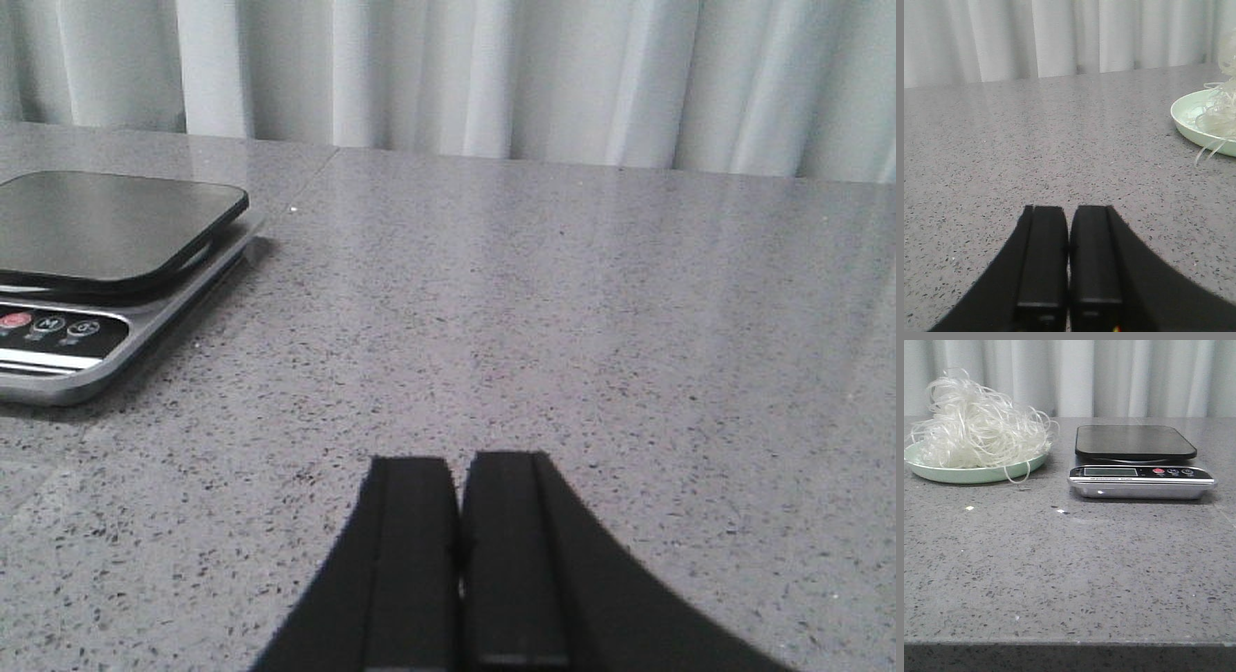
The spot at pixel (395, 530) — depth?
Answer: Somewhere near 8.5 centimeters.
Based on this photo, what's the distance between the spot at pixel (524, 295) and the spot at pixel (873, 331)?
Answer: roughly 19.0 centimeters
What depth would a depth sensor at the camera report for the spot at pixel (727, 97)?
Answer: The depth is 66.9 centimeters.
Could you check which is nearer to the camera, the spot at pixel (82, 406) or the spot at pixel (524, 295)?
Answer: Pretty sure it's the spot at pixel (82, 406).
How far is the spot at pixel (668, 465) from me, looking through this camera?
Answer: I'd say 26.2 centimeters.
